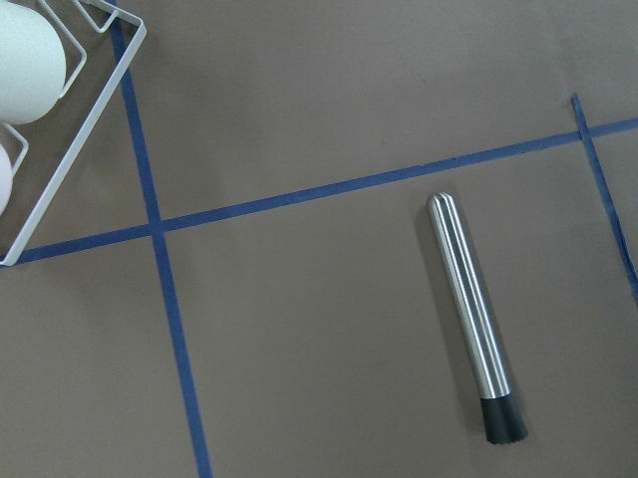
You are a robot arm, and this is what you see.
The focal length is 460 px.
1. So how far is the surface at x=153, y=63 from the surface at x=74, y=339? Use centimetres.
They're about 23.5 cm apart.
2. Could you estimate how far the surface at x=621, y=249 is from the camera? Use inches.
16.8 in.
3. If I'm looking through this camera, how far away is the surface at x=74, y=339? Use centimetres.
Approximately 35.6 cm.
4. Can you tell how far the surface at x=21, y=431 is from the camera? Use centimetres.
Somewhere near 34.1 cm.
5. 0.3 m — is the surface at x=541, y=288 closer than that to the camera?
No.
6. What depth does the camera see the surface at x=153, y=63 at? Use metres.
0.395 m from the camera.
